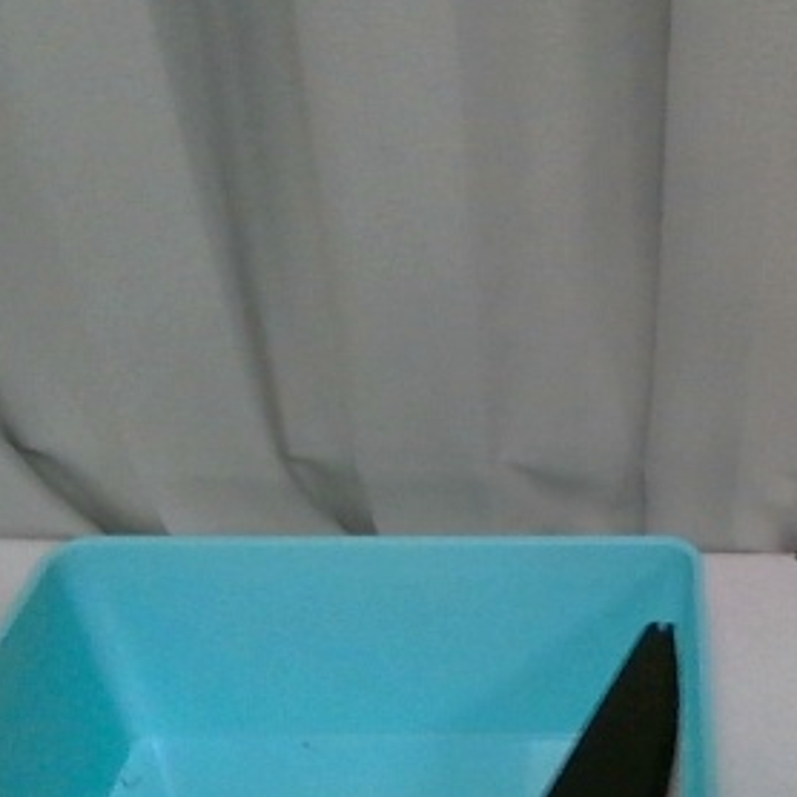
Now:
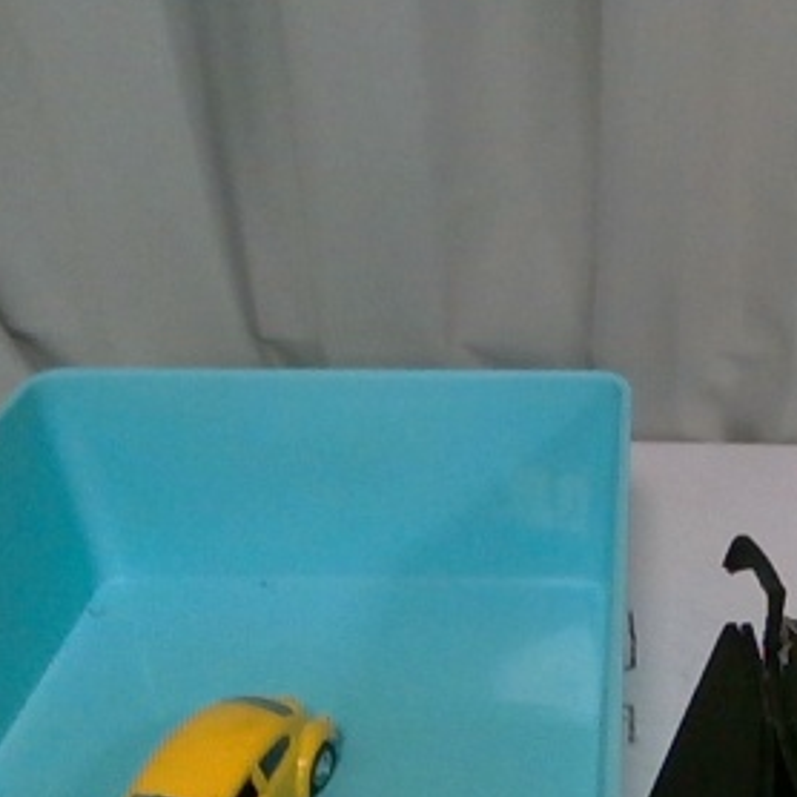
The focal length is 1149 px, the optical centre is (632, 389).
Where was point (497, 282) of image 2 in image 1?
[545, 405]
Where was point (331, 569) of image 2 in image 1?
[377, 726]
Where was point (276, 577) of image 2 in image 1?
[319, 735]
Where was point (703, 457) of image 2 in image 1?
[760, 571]
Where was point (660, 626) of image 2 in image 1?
[729, 788]
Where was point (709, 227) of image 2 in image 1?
[776, 355]
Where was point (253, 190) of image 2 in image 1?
[283, 316]
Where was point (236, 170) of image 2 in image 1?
[264, 297]
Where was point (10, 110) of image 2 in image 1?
[17, 239]
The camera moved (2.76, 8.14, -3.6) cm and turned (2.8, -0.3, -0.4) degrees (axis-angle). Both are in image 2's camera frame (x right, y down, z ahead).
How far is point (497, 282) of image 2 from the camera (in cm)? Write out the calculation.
In image 1: (545, 405)
Lens distortion: small
Without the rotation = (545, 405) rotated by (-2.8, 0.3, 0.4) degrees = (551, 461)
Parallax in y = 461 - 282 = 179 px
Pixels from centre = 461 - 389 = 72 px
Depth = (focal length · move down - pixels from centre · move ahead) / parallax = (1149 · 8.14 - 72 · (-3.6)) / 179 = (9352.86 - (-259.2)) / 179 = 9612.06 / 179 = 53.7 cm
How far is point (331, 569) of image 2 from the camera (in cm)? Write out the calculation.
In image 1: (377, 726)
Lens distortion: small
Without the rotation = (377, 726) rotated by (-2.8, 0.3, 0.4) degrees = (377, 786)
Parallax in y = 786 - 569 = 217 px
Pixels from centre = 786 - 389 = 397 px
Depth = (focal length · move down - pixels from centre · move ahead) / parallax = (1149 · 8.14 - 397 · (-3.6)) / 217 = (9352.86 - (-1429.2)) / 217 = 10782.06 / 217 = 49.7 cm
